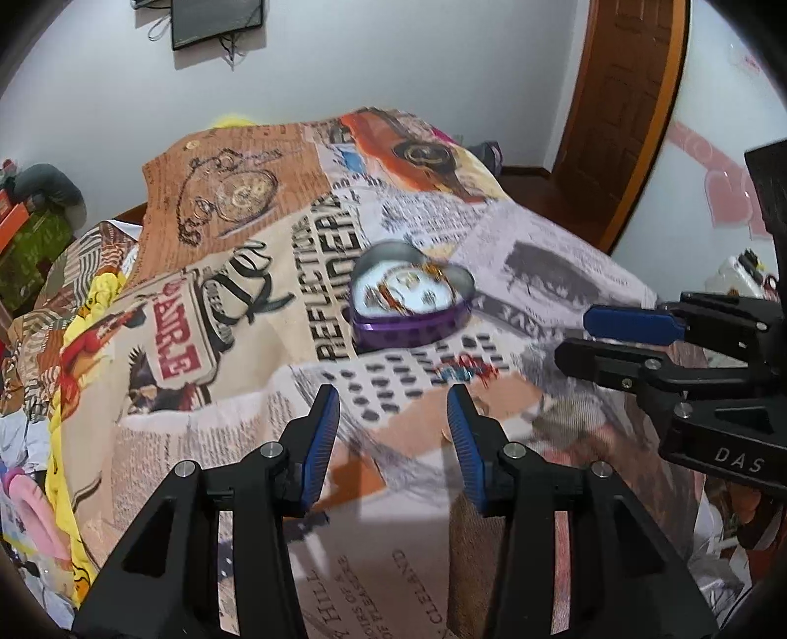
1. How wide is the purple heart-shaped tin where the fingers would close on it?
Just about 9.5 cm.
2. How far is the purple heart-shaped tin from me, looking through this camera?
Somewhere near 22.2 cm.
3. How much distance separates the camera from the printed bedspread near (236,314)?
About 26.3 cm.
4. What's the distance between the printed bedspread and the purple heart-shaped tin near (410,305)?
About 16.9 cm, straight-line.
